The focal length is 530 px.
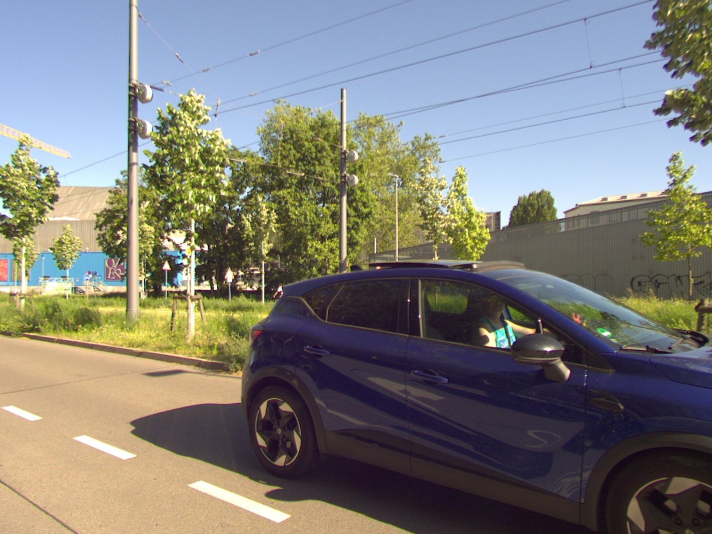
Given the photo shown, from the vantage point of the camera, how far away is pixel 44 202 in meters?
17.8

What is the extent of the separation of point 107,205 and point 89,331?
4669cm

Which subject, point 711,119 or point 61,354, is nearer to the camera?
point 711,119

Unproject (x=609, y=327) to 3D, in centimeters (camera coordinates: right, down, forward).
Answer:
(179, 41, 386)

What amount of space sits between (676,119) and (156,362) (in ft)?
29.0

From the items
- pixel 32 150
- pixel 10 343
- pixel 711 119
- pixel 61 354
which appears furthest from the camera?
pixel 32 150

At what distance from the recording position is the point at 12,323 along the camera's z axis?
17155mm

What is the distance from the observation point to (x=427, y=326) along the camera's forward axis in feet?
14.4

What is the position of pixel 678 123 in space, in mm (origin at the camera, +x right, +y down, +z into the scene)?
(3758, -1632, 6434)

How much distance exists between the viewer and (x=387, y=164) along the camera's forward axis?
59486mm

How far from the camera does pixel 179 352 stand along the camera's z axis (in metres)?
10.0

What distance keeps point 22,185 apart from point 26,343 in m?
6.65

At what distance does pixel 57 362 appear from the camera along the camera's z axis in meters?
9.89

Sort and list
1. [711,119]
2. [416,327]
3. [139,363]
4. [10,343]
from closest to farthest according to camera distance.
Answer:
1. [416,327]
2. [711,119]
3. [139,363]
4. [10,343]

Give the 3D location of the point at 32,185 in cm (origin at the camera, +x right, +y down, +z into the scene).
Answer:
(-1129, -276, 1808)

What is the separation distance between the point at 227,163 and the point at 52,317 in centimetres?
854

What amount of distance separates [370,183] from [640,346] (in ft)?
170

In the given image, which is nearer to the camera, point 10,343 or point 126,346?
point 126,346

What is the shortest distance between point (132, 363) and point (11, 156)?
12.6 m

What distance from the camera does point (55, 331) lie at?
13.8m

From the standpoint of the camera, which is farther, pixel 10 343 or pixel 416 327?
pixel 10 343

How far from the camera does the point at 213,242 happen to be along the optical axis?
51457mm

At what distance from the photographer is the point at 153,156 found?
37.2 feet
